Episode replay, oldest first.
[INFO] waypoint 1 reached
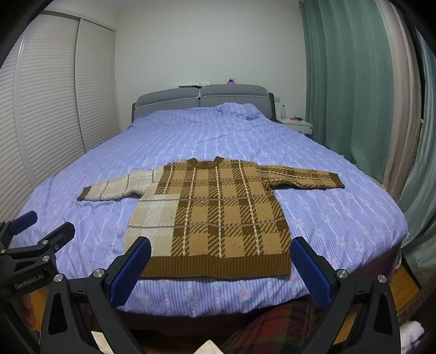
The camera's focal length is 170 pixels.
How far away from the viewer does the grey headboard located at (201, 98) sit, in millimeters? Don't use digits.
One thousand eight hundred fifty-nine millimetres.
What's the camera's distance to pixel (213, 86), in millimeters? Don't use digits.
One thousand eight hundred sixty-seven millimetres.
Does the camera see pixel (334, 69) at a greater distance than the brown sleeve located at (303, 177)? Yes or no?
Yes.
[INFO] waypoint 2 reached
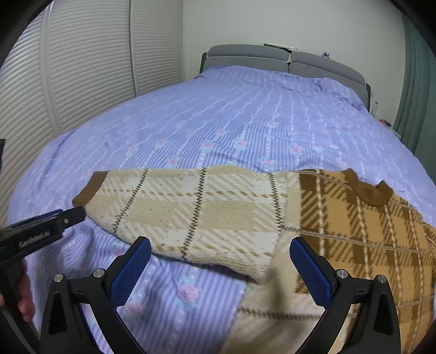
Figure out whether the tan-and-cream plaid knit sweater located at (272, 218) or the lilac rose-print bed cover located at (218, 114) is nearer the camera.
The tan-and-cream plaid knit sweater.
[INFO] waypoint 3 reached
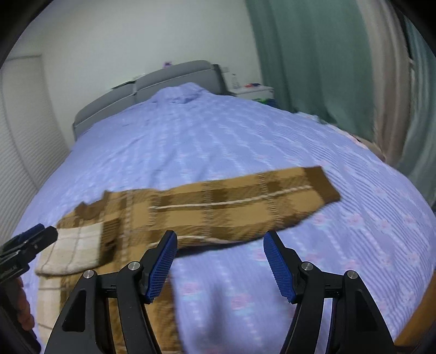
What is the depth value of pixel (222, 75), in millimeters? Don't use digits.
One thousand seven hundred one millimetres.
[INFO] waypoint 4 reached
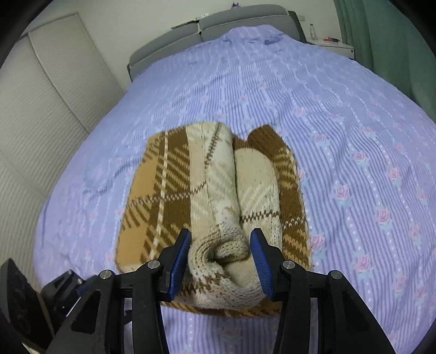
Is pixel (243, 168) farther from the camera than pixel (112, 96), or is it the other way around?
Pixel (112, 96).
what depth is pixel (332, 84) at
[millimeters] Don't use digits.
Two hundred seventy-seven millimetres.
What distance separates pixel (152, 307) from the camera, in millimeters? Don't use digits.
Forty-seven millimetres.
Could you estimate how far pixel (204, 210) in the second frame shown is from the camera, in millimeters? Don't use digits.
One hundred eighty-one millimetres.
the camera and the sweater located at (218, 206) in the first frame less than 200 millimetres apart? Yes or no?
No.
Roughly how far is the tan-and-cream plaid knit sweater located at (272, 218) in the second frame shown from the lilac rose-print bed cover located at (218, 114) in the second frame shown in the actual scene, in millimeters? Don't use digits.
Three hundred forty millimetres.
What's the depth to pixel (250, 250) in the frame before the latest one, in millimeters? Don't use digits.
One hundred ninety-seven millimetres.
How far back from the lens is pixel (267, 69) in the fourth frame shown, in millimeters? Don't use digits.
Three hundred ninety-eight millimetres.
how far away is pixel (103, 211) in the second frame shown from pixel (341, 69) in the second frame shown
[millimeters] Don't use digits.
Two thousand seventeen millimetres.
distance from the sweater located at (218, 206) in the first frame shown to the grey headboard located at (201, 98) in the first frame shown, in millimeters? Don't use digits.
One thousand eight hundred sixty-two millimetres.
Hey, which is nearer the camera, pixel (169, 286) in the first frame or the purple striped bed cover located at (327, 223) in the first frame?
Pixel (169, 286) in the first frame.
